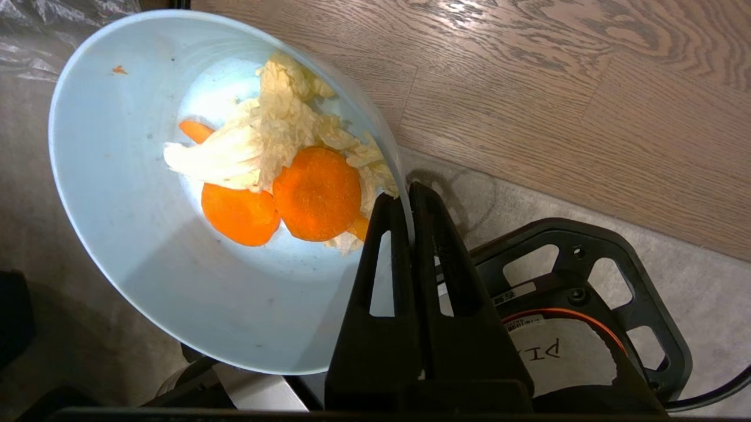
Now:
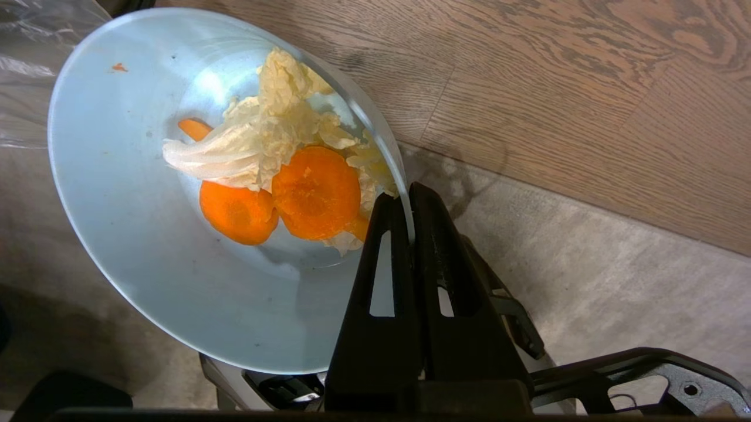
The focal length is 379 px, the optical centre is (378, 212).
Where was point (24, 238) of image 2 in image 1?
[61, 235]
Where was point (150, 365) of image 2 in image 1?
[149, 384]
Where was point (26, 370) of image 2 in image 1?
[38, 383]
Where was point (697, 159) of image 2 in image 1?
[668, 151]
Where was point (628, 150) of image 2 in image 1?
[595, 142]
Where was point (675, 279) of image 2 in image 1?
[688, 296]
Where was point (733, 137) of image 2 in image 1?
[698, 127]
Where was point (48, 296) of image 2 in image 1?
[70, 296]
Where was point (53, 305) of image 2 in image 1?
[73, 306]
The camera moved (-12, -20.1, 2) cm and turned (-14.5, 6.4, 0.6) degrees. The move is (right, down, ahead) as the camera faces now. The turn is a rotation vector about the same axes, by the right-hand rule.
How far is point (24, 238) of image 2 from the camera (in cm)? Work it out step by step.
Same point in image 1: (61, 235)
Lens distortion: small
Corrected for the turn = (61, 235) rotated by (14.5, -6.4, -0.6) degrees = (-25, 139)
Shift in y = 139 - 238 = -99 px
Pixels from centre = 139 - 212 = -73 px
Depth = (focal length * move down - pixels from centre * move ahead) / shift = (379 * (-20.1) - (-73) * 2) / (-99) = (-7617.9 - (-146)) / (-99) = -7471.9 / (-99) = 75.5 cm
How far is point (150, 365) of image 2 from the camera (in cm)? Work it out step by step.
Same point in image 1: (149, 384)
Lens distortion: small
Corrected for the turn = (149, 384) rotated by (14.5, -6.4, -0.6) degrees = (110, 289)
Shift in y = 289 - 365 = -76 px
Pixels from centre = 289 - 212 = 77 px
Depth = (focal length * move down - pixels from centre * move ahead) / shift = (379 * (-20.1) - 77 * 2) / (-76) = (-7617.9 - 154) / (-76) = -7771.9 / (-76) = 102.3 cm
